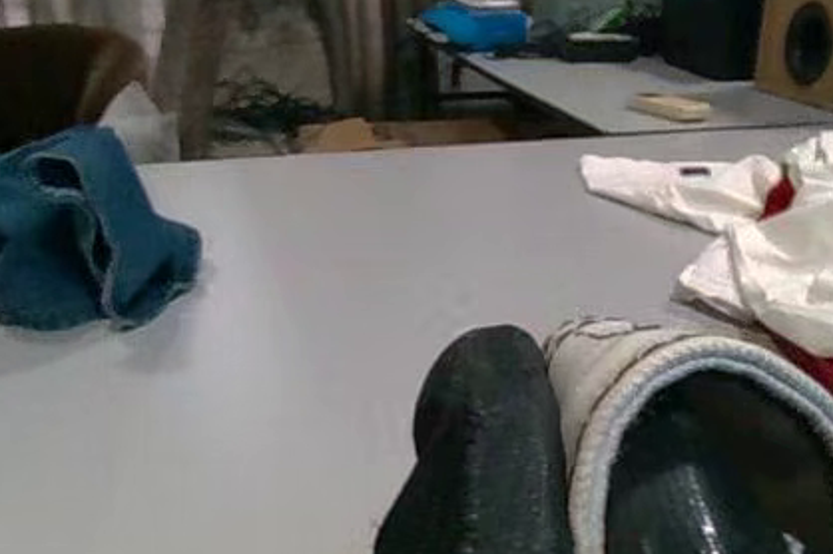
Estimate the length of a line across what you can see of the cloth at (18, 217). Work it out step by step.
Actual size ~ 10.6 cm
Endpoints: (14, 323), (22, 147)
Size in the image = sqrt((22 - 14)**2 + (323 - 147)**2) = 176 px
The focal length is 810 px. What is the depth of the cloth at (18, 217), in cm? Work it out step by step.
Depth = focal length * actual size / size in the image = 810 * 10.6 / 176 = 48.8 cm
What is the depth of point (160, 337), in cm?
48.2
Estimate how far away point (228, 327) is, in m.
0.494
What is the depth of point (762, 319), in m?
0.460
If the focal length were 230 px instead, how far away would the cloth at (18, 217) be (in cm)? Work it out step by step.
Depth = focal length * actual size / size in the image = 230 * 10.6 / 176 = 13.9 cm
